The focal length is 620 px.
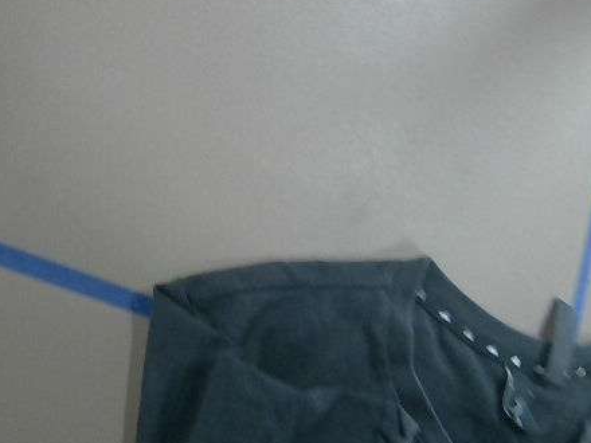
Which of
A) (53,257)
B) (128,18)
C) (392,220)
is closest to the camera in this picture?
(53,257)

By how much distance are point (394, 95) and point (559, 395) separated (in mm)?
219

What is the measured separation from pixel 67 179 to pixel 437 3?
0.799 feet

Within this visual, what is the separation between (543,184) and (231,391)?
245mm

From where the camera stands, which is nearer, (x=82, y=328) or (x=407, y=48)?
(x=82, y=328)

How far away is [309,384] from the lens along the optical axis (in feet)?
1.066

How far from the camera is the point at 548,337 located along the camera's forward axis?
1.302ft

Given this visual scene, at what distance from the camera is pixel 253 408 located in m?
0.311

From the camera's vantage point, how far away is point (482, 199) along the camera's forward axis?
389 millimetres

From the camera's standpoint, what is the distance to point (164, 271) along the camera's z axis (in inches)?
11.96

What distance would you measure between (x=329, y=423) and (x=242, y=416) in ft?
0.164

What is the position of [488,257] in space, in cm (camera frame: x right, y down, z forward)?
(11.9, 2.2, 38.6)

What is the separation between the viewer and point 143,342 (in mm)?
295

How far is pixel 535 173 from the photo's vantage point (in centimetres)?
40.9

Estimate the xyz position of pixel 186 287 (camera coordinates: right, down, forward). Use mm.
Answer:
(-53, 32, 301)

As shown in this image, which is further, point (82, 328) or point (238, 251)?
point (238, 251)

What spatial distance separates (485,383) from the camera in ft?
1.227

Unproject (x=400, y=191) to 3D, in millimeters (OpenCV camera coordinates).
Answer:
(61, -17, 364)

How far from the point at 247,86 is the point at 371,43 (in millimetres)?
83

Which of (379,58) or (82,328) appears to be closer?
(82,328)

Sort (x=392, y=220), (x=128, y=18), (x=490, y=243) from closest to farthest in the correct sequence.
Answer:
(x=128, y=18) → (x=392, y=220) → (x=490, y=243)

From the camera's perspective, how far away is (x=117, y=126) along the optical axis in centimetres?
30.4

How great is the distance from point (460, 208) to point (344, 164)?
82 millimetres
